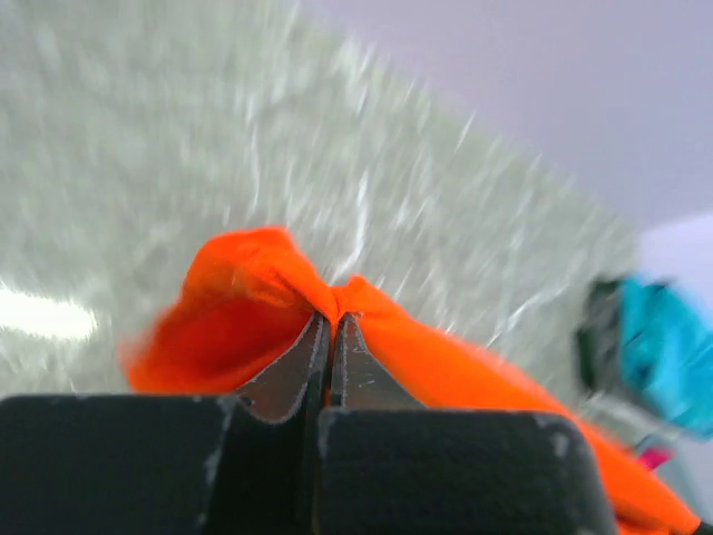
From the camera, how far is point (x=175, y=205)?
In camera coordinates, point (x=175, y=205) has a depth of 372 millimeters.
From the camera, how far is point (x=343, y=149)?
In camera coordinates, point (x=343, y=149) has a depth of 487 millimeters.
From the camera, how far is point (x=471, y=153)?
In camera coordinates, point (x=471, y=153) has a depth of 613 millimeters.
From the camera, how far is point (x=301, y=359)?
In camera coordinates, point (x=301, y=359) has a depth of 101 millimeters.
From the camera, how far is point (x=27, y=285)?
In camera coordinates, point (x=27, y=285) has a depth of 304 millimeters.
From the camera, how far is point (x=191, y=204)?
In camera coordinates, point (x=191, y=204) has a depth of 379 millimeters.
